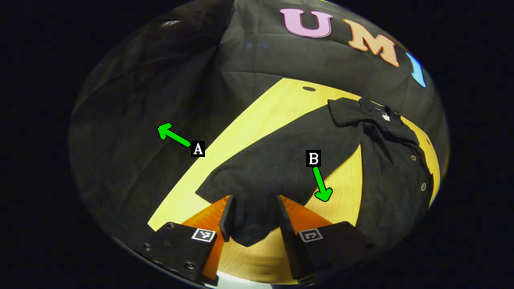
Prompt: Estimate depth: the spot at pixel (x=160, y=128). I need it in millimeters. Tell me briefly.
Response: Maybe 379 millimeters.

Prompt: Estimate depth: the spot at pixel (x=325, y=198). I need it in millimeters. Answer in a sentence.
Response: It's about 130 millimeters away.

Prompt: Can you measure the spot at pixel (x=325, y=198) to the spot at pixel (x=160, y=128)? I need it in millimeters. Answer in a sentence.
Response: It's about 541 millimeters.

